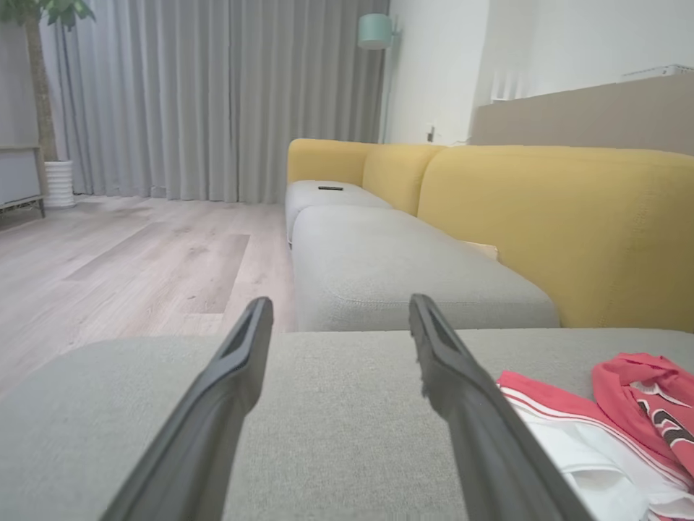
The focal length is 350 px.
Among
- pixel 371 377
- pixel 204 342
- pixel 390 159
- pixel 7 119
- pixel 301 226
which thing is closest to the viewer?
pixel 371 377

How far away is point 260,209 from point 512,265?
2.779 metres

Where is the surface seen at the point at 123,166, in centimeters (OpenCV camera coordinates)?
(-221.6, -94.0, 344.5)

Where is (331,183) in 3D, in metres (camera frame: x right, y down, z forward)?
(-0.111, -0.542, 2.510)

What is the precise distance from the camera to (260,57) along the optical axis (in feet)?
11.097

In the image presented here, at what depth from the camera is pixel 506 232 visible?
1.081m

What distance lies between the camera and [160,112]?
132.47 inches

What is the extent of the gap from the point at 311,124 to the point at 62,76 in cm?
233.7

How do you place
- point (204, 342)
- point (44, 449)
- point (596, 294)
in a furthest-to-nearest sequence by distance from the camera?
point (596, 294) → point (204, 342) → point (44, 449)

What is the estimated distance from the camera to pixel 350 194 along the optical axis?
207.2 centimetres

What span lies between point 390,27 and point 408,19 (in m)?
0.153

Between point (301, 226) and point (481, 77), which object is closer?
point (301, 226)

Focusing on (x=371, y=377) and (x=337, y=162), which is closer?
(x=371, y=377)

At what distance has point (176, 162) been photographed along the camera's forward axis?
351.4cm

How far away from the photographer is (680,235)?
702 millimetres

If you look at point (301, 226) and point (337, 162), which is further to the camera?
point (337, 162)

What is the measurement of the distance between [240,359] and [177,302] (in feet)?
4.678

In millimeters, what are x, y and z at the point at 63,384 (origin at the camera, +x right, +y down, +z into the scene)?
(-301, 132, 353)

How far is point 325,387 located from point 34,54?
11.487 feet

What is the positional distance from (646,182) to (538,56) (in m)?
1.459

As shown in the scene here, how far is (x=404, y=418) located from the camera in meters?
0.326

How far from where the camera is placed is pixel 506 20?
179.9 cm

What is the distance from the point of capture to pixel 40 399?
329 millimetres
